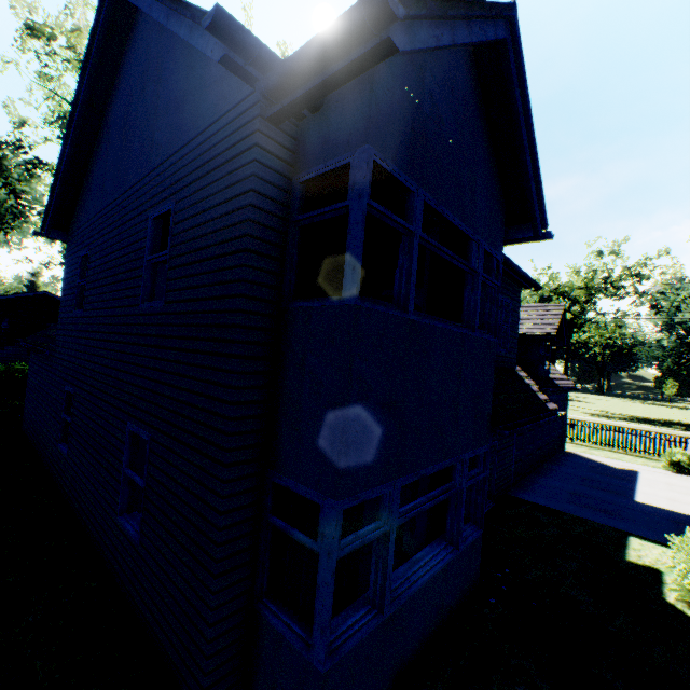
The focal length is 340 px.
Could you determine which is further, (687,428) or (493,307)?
(687,428)

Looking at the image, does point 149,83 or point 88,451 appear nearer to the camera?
point 149,83

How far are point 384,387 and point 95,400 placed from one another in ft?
21.5

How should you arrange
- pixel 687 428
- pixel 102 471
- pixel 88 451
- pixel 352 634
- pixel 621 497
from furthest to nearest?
pixel 687 428
pixel 621 497
pixel 88 451
pixel 102 471
pixel 352 634

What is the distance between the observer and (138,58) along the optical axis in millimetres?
7078

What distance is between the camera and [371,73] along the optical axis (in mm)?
3469

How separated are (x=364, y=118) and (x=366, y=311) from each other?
6.38ft

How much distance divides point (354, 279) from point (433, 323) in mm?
1649

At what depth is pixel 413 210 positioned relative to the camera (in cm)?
410

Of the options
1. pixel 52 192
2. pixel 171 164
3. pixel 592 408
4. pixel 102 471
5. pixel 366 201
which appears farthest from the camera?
pixel 592 408

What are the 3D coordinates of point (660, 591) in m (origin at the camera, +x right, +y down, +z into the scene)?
(6.05, 4.73, 6.62)

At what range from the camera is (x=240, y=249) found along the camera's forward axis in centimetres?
382

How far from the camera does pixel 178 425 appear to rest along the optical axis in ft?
14.7

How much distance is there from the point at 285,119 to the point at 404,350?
2922mm

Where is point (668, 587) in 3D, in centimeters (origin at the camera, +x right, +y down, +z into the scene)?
(637, 476, 679)

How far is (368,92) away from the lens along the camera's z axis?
11.4 ft

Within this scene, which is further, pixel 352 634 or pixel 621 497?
pixel 621 497

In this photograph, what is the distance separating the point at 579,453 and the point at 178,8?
2192 cm

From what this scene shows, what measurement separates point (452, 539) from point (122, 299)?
720 cm

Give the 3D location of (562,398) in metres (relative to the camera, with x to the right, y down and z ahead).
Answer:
(11.14, 2.74, 17.69)

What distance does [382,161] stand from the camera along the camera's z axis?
3.59 m

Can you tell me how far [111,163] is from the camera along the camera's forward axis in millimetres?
7828

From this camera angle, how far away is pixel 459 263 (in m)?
5.21
